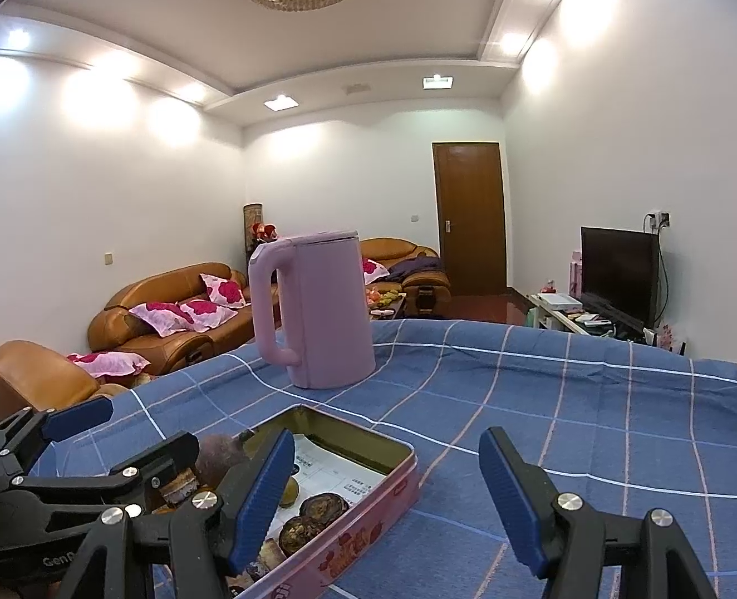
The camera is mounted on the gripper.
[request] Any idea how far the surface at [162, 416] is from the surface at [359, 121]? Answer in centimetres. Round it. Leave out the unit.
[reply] 458
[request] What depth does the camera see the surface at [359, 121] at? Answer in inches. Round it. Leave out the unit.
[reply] 164
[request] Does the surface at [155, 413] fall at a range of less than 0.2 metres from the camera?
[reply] No
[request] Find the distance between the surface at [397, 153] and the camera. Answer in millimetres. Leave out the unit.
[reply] 4182
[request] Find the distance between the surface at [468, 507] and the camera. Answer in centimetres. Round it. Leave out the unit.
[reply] 22
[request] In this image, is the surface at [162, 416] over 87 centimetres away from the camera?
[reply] No
